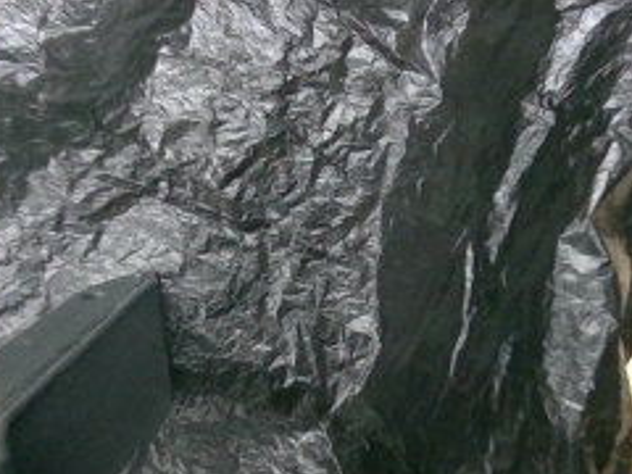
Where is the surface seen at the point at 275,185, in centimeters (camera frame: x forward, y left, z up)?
(12.5, 0.8, 1.1)

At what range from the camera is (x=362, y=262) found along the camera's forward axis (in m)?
0.121

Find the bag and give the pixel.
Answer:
(456, 251)

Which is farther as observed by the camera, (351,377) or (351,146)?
(351,146)

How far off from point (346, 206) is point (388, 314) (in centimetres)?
4.1

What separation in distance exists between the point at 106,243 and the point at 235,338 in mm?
39

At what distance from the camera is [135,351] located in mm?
78

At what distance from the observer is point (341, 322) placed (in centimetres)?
9.7

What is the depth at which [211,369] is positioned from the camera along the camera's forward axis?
0.289 ft

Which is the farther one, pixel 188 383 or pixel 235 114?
pixel 235 114

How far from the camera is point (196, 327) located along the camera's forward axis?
9.1 cm

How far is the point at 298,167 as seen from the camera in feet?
0.412

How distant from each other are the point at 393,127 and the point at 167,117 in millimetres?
48

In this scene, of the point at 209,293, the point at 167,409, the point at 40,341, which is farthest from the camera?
the point at 209,293

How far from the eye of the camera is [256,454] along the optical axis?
0.085m

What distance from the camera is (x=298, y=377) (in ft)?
0.286

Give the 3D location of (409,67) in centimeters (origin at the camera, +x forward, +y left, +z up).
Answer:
(12.9, -2.1, 3.9)

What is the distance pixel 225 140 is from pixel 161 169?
0.046ft
